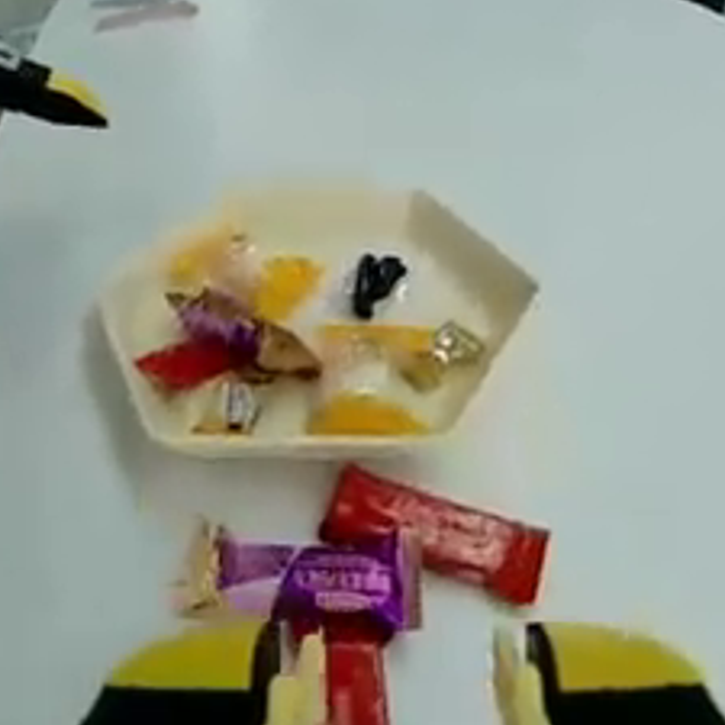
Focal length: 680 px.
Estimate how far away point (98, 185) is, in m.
0.46
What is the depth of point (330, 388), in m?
0.28
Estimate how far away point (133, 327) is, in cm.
32.6
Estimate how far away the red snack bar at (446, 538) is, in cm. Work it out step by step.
Actual span ≈ 8.1 cm
Edges: (333, 501), (538, 569)
Span in the image = √((538 − 333)² + (569 − 501)²) = 216 px
Distance from the camera = focal length × actual span ÷ span in the image = 680 × 8.1 ÷ 216 = 25.5 cm
